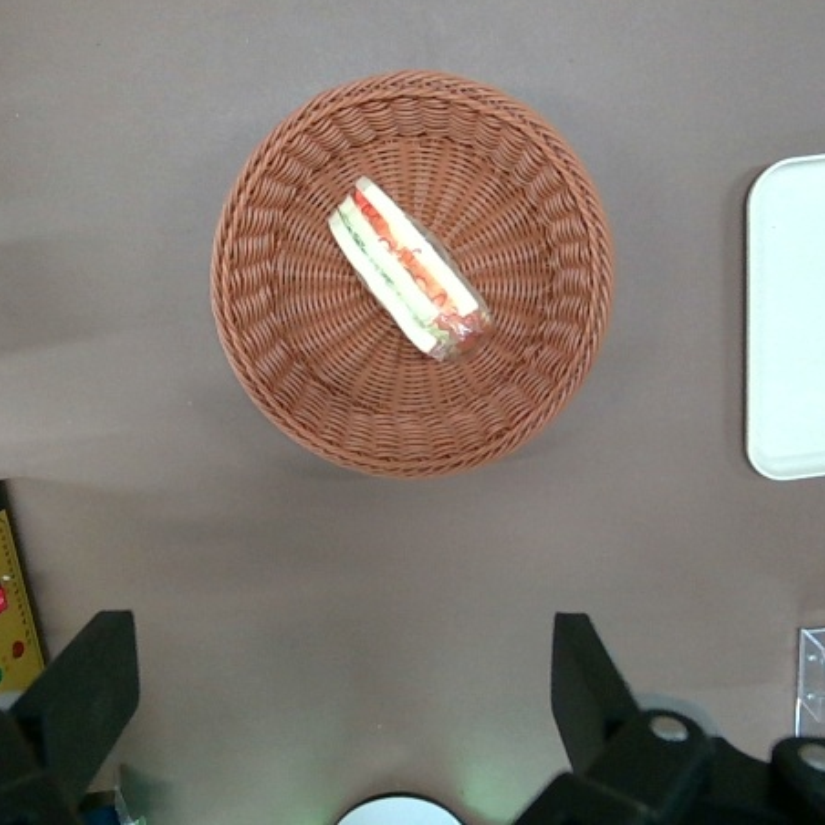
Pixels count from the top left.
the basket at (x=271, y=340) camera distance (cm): 56
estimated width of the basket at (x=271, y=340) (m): 0.29
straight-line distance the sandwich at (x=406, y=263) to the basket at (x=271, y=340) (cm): 14
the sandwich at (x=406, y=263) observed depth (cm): 47
